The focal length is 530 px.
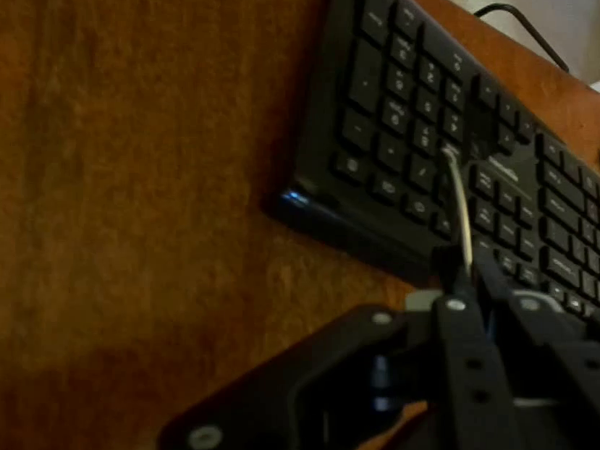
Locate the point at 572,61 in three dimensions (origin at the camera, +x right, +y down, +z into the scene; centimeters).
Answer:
(116.4, -70.4, 216.0)

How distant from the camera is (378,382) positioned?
0.120 m

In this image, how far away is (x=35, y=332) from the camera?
153 mm

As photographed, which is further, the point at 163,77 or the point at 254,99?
the point at 254,99

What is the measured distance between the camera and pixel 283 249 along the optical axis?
20.5 centimetres

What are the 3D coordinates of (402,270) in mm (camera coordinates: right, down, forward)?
(45, 20, 231)

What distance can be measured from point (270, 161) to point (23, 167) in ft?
0.272

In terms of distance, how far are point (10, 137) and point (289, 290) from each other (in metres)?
0.101

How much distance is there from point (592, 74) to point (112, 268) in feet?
8.518

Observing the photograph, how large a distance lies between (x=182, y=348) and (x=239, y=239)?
0.042 metres

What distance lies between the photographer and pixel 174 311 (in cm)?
17.6

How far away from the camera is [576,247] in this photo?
0.988ft

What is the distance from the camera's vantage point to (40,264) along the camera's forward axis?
157mm

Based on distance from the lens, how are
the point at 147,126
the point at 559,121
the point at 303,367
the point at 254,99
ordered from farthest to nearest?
the point at 559,121
the point at 254,99
the point at 147,126
the point at 303,367

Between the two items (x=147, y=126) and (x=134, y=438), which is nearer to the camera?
(x=134, y=438)

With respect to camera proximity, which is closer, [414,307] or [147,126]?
[414,307]

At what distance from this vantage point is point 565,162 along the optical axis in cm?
32.2

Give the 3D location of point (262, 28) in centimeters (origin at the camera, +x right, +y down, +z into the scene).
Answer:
(-1.5, -8.0, 22.0)

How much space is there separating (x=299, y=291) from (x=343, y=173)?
0.159 ft

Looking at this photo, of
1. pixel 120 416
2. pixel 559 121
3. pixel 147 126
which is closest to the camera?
pixel 120 416

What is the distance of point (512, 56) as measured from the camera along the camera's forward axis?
13.44 inches

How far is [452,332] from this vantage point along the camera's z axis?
0.110m
